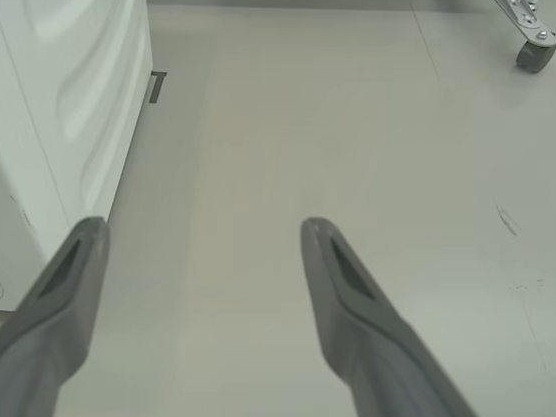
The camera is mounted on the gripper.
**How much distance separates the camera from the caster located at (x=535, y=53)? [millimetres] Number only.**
761

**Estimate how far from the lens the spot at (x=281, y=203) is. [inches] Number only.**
22.3

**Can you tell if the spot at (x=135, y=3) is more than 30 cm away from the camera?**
Yep.

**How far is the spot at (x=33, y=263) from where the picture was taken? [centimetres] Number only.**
34.8

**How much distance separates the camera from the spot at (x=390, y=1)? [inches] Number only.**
35.3

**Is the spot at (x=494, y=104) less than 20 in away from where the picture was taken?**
Nope.

